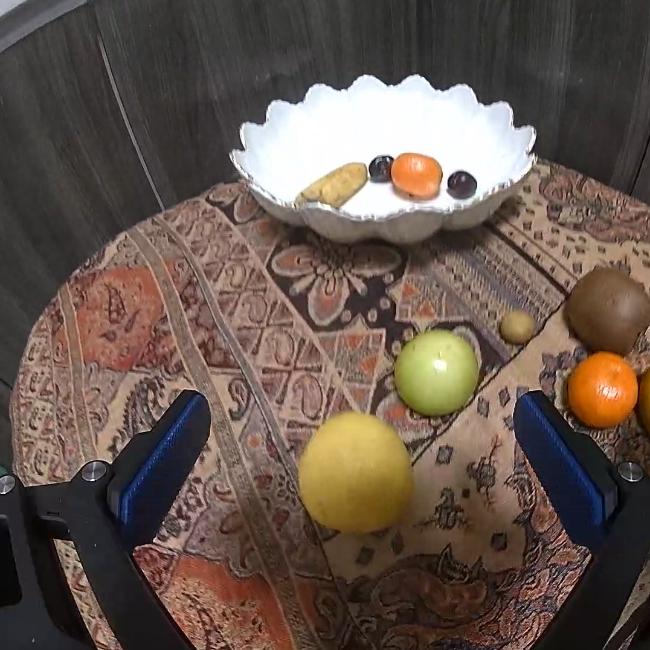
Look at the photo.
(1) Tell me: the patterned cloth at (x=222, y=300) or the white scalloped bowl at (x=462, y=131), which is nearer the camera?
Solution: the patterned cloth
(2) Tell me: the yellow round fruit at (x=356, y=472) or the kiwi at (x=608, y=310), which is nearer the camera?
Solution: the yellow round fruit
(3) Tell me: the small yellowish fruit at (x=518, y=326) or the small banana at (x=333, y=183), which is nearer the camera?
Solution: the small yellowish fruit
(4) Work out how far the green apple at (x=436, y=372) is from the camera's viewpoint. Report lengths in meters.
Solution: around 0.189 meters
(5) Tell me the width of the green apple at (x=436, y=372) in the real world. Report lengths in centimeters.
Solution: around 4.7 centimeters
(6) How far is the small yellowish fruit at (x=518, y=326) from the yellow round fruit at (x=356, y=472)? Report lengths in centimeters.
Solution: around 14.2 centimeters
